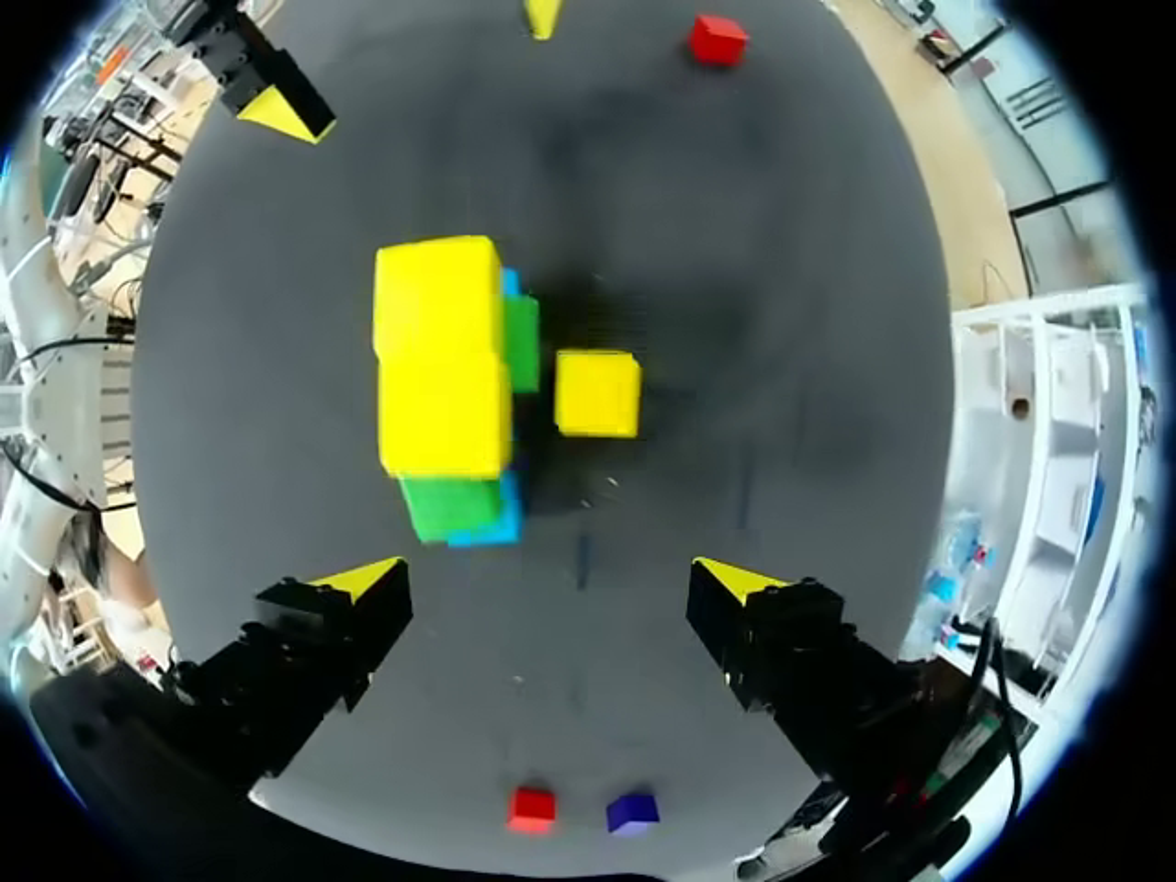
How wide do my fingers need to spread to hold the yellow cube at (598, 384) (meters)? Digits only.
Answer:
0.03
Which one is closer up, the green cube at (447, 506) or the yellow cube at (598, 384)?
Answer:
green cube
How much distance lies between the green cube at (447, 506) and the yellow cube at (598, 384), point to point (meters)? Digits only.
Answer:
0.07
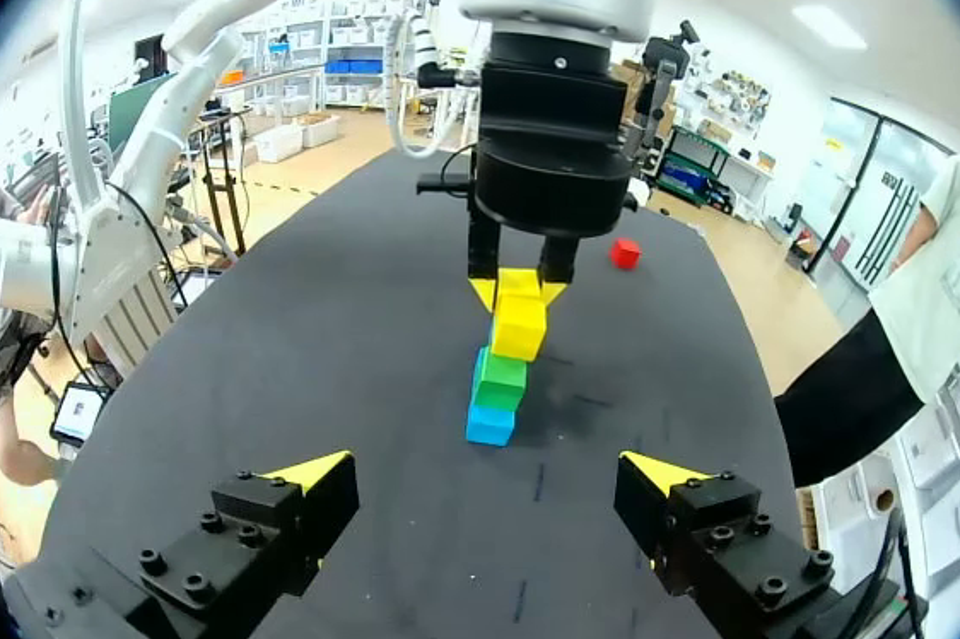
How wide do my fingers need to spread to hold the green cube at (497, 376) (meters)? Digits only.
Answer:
0.03
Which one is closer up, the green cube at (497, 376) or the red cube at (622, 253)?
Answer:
green cube
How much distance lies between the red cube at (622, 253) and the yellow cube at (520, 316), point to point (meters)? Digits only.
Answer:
0.30
